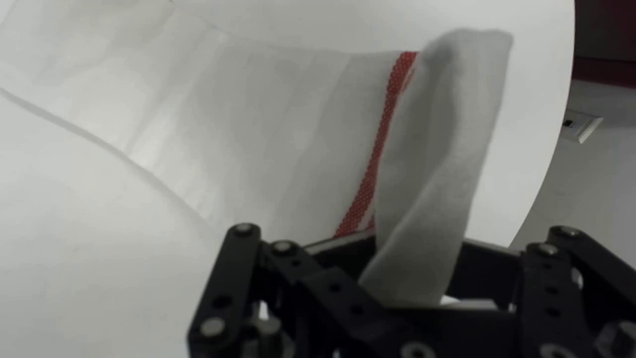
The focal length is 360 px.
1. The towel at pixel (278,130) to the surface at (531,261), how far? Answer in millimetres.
roughly 325 mm
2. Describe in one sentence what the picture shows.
A black gripper is at a white cloth with a red stripe, which lies partly folded on a white surface with a curved edge.
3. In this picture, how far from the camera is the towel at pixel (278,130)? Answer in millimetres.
roughly 401 mm
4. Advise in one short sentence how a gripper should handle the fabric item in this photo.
Pinch the fabric firmly and move it slowly so that it doesn't slip or bunch up.
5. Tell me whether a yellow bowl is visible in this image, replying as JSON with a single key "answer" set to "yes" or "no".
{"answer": "no"}
